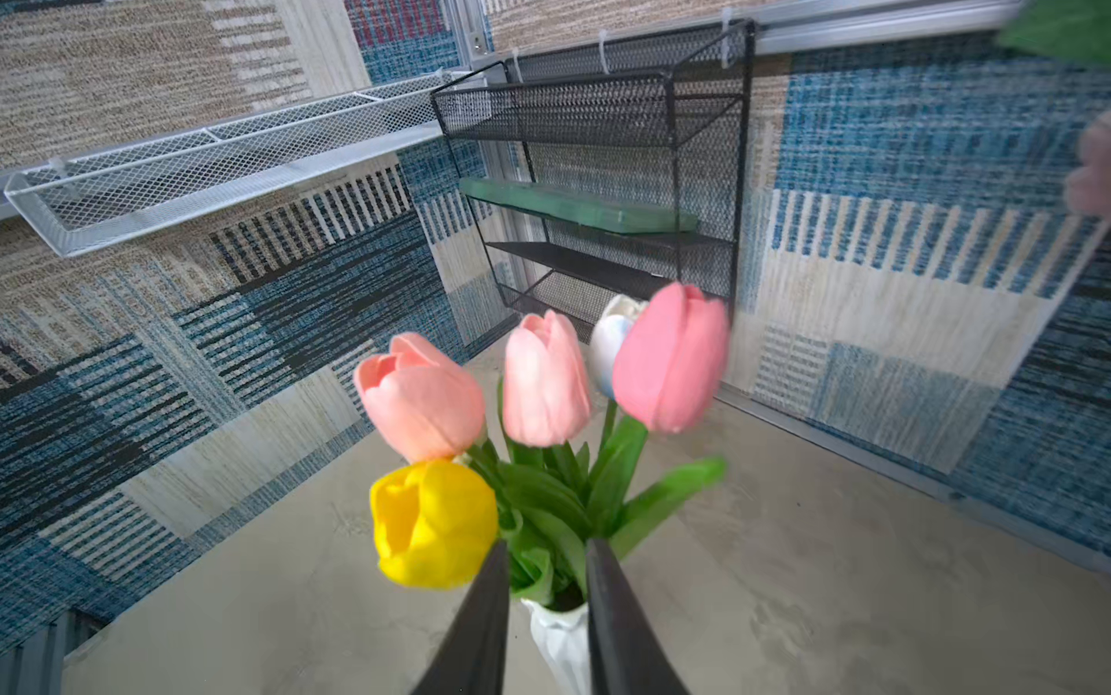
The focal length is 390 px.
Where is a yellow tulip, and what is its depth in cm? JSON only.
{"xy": [432, 522], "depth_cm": 9.9}
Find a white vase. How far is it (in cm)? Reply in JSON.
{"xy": [562, 638], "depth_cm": 21.8}
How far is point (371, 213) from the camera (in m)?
0.560
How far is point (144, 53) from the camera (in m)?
0.373
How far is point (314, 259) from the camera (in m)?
0.529
